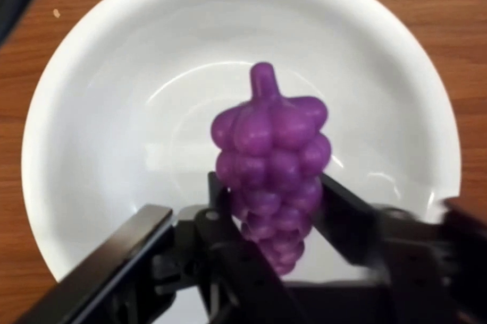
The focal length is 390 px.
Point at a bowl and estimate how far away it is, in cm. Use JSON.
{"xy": [145, 73], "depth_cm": 23.9}
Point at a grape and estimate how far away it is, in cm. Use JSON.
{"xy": [273, 160], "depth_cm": 14.3}
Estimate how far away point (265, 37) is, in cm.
21.6
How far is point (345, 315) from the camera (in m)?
0.085
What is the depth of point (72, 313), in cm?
8.4
